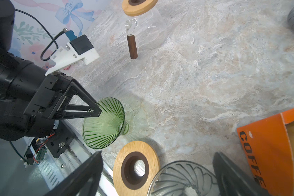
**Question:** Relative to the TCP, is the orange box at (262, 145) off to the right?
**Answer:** yes

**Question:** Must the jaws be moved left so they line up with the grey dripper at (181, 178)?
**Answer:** no

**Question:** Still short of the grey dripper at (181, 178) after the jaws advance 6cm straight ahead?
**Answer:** no

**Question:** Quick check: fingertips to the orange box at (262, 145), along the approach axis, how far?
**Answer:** 0.048m

